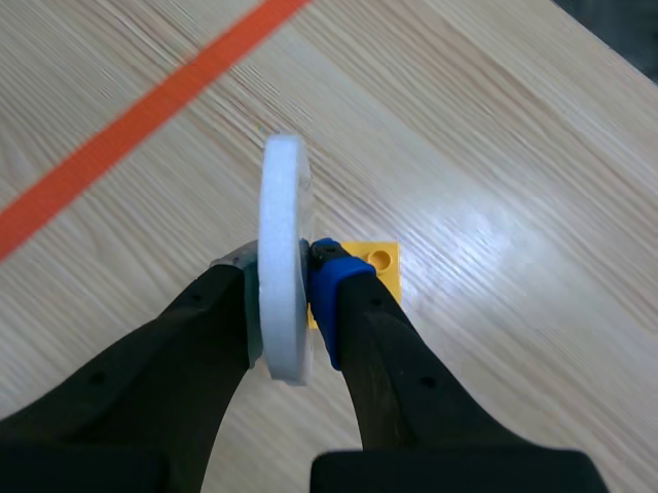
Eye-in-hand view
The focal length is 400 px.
Depth-wise, the point at <634, 172> exceeds the white disc located at <282, 205> by seven inches.
Depth-wise, the point at <616, 179> exceeds the point at <63, 183> by two inches.
Relative to the camera, the point at <153, 162> sits at a depth of nine inches.
As the crow flies, the white disc located at <282, 205> to the point at <519, 203> is eight inches.
